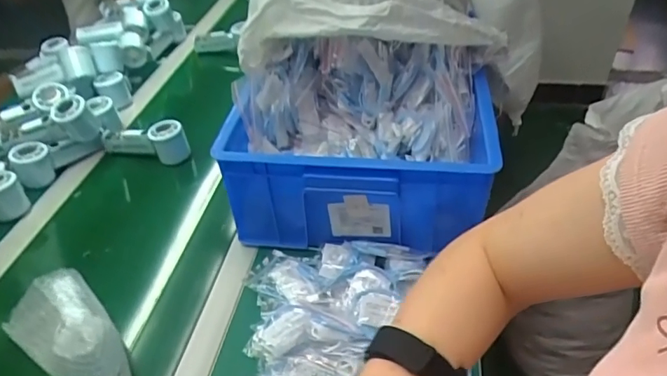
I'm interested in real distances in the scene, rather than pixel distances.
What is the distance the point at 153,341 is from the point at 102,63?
23.22 inches

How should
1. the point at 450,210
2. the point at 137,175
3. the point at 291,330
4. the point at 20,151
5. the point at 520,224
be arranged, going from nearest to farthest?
the point at 520,224 → the point at 291,330 → the point at 450,210 → the point at 20,151 → the point at 137,175

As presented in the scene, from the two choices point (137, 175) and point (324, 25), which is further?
point (137, 175)

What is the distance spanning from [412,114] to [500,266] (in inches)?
17.04

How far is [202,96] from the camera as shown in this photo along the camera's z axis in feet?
4.277

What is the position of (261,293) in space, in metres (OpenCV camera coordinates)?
(-0.091, 0.133, 0.626)

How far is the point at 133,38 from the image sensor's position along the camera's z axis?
1.021 metres

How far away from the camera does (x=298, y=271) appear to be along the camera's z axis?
638 mm

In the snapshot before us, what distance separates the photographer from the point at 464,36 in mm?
669

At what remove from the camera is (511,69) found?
34.77 inches

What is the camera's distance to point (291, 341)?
0.546 meters

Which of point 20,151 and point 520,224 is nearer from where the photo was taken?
point 520,224

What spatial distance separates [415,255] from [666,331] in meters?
0.448

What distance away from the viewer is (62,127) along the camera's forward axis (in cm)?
80.4

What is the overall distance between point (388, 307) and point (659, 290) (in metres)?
0.364

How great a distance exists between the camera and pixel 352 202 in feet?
2.055

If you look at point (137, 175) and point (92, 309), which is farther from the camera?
point (137, 175)

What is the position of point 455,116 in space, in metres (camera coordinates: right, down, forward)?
(0.169, -0.099, 0.688)

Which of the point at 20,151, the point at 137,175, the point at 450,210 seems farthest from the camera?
the point at 137,175

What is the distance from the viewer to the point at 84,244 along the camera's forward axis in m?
0.956

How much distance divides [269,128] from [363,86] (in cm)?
15.8

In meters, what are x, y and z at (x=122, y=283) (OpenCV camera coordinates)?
(-0.418, 0.188, 0.985)

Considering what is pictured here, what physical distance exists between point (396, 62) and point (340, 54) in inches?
4.53
